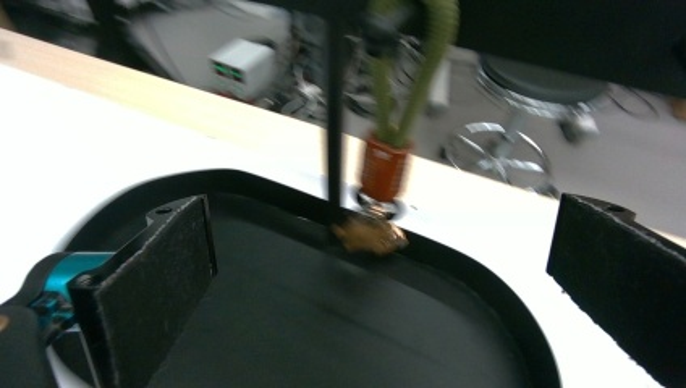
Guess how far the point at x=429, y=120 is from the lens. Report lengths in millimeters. About 1511 millimeters from the camera.
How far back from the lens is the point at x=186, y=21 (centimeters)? Roughly 180.0 centimeters from the viewpoint.
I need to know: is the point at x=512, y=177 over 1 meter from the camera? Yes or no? Yes
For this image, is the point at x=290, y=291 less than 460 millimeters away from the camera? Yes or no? Yes
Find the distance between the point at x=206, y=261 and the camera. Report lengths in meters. It's roughly 0.087 meters from the lens.
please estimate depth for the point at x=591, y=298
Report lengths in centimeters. Depth: 7.9 centimeters.
